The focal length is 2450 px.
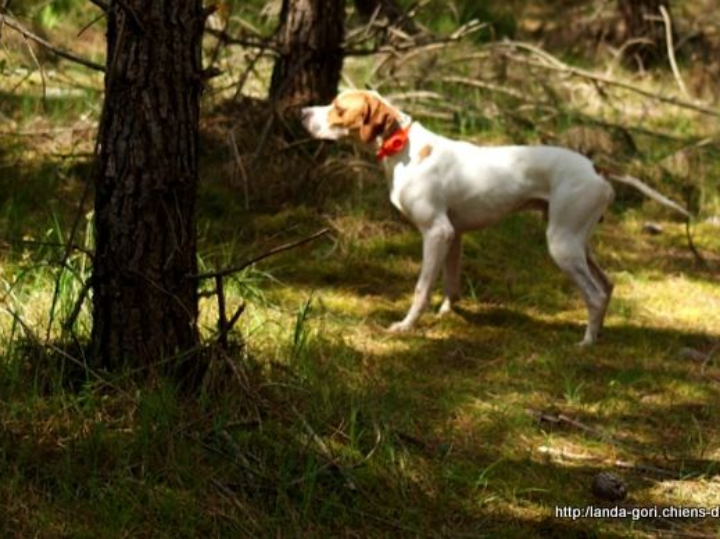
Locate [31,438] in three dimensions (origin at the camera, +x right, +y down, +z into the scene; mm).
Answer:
(-1076, 554, 8044)

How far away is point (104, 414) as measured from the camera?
332 inches

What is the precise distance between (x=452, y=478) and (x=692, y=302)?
5.66 meters

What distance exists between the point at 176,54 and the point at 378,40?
947cm

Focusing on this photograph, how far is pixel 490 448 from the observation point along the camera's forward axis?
9760 mm

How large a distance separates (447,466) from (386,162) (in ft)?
13.2

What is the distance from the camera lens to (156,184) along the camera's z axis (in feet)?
28.5

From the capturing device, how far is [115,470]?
7.91 metres

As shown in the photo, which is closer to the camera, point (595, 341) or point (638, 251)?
point (595, 341)

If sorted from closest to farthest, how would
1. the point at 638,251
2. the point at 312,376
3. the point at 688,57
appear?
the point at 312,376 < the point at 638,251 < the point at 688,57

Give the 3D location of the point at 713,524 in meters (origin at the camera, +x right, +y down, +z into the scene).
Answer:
(1.24, 0.90, 8.61)

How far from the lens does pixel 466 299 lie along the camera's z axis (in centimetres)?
1385

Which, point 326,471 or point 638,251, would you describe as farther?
point 638,251

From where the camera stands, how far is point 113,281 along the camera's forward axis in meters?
8.81

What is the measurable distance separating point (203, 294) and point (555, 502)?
4.96 ft

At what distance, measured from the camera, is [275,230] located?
14671 millimetres

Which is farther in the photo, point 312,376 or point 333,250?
point 333,250

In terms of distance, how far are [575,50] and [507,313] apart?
1197 cm

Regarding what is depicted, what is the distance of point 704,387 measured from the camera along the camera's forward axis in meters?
11.5

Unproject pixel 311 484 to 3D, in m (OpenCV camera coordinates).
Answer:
(-0.16, 0.70, 7.97)

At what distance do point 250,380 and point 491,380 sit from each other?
256 centimetres

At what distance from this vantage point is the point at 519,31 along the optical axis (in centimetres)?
2629

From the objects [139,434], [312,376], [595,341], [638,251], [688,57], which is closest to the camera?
[139,434]
